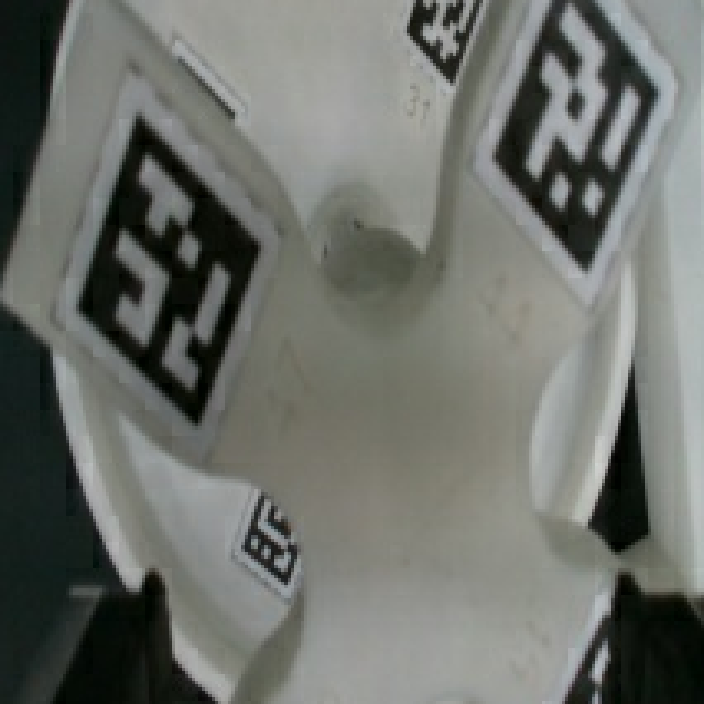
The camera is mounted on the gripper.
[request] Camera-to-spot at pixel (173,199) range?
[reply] 3.1 inches
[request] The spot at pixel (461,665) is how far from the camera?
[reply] 3.7 inches
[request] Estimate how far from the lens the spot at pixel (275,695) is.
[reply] 3.6 inches
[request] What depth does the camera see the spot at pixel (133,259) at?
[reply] 3.2 inches
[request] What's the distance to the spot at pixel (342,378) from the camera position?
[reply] 3.4 inches
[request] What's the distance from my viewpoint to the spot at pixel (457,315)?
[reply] 3.4 inches
